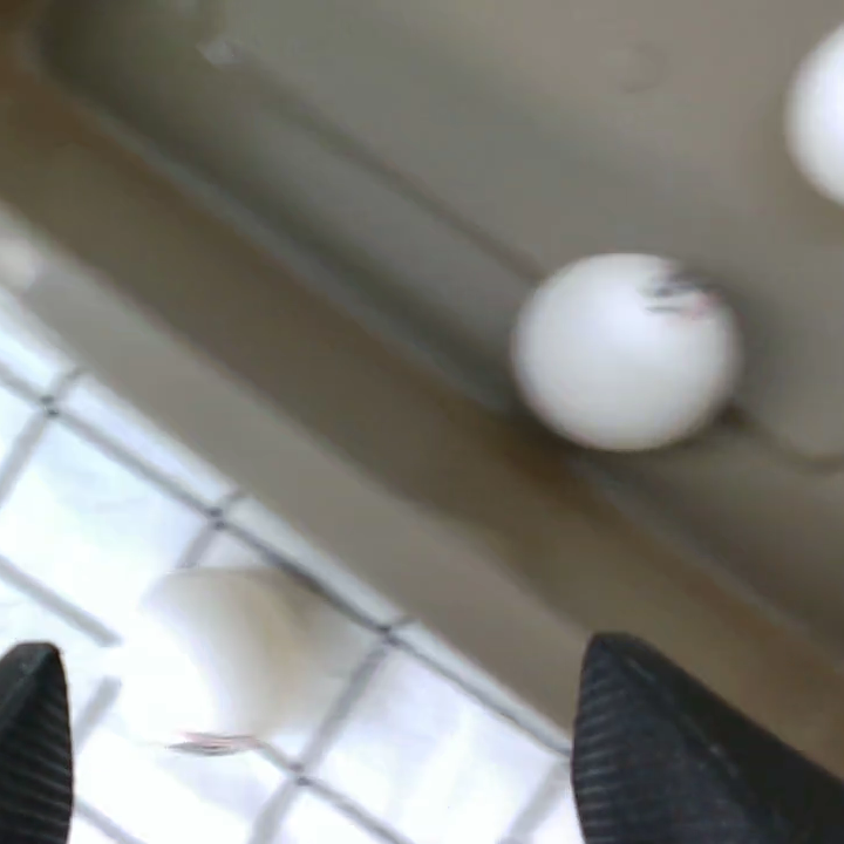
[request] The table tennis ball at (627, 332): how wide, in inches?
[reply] My estimate is 1.8 inches.
